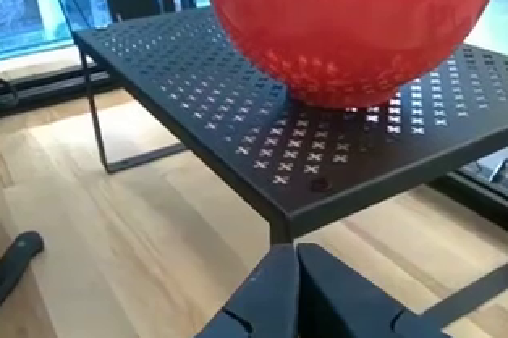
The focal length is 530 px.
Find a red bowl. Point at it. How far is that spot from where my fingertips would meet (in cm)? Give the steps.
Where the fingertips would meet: pixel (304, 261), depth ≈ 10.9 cm
Red bowl: pixel (345, 39), depth ≈ 22.4 cm
Forward = object depth - fingertip depth = 22.4 - 10.9 = 11.5 cm
Right of the fingertips ≈ 2.9 cm
Down from the fingertips ≈ -7.5 cm
Total distance = √(forward² + right² + down²) = √(11.5² + 2.9² + (-7.5)²) = 14.0 cm
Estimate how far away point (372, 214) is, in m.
0.429
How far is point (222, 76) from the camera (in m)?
0.333
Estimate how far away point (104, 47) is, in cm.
39.4
